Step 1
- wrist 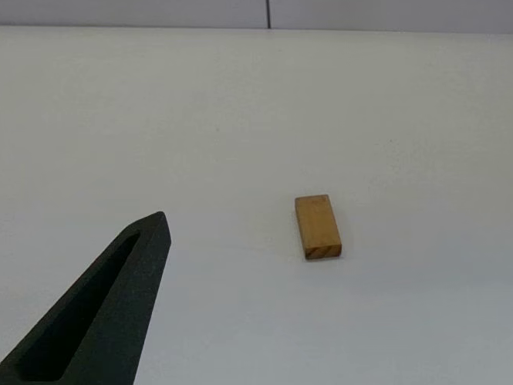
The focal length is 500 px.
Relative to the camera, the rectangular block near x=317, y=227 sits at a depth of 399mm.
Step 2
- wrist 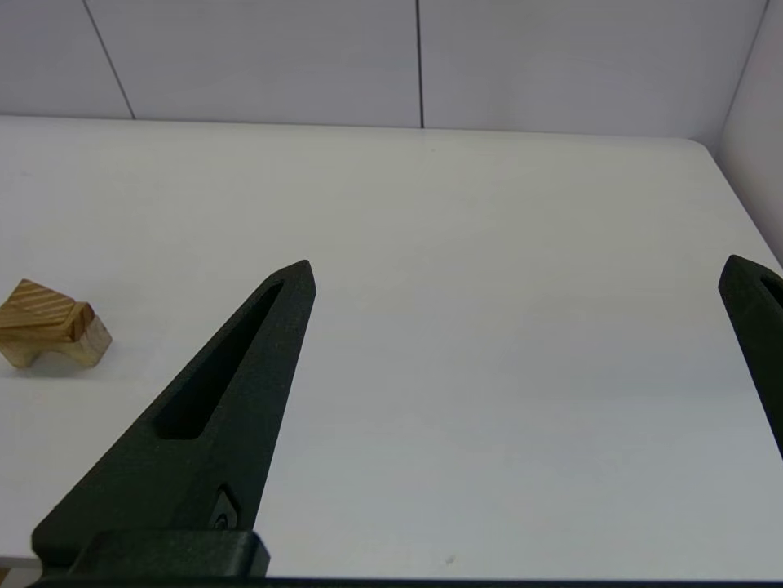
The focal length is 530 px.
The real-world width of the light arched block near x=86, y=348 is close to 73mm.
